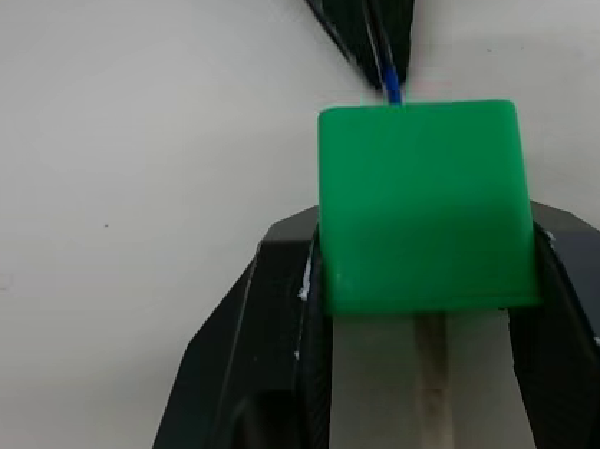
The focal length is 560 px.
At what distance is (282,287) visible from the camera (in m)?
0.068

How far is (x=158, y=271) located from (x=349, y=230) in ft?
0.139

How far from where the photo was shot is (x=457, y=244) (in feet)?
0.235

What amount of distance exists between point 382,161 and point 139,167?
5.2 cm

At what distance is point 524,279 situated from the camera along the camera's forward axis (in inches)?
2.76

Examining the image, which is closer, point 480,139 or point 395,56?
point 480,139

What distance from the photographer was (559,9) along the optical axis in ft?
0.330

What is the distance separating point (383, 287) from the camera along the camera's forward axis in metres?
0.072

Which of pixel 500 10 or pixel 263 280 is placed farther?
pixel 500 10

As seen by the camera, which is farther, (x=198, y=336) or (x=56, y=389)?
(x=56, y=389)

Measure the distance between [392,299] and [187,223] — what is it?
0.150 feet

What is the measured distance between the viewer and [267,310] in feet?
0.216

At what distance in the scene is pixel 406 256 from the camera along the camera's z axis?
72 mm

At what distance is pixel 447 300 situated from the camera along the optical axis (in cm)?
7.1

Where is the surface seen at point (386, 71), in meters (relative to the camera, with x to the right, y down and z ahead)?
(0.016, -0.028, 0.098)

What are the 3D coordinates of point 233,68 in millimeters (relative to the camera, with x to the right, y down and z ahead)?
(-13, -30, 108)

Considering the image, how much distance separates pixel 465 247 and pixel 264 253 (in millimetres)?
26

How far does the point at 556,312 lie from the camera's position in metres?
0.066

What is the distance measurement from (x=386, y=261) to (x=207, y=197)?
0.043 m

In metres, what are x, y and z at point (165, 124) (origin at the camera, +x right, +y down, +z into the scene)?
(-0.025, -0.019, 0.109)
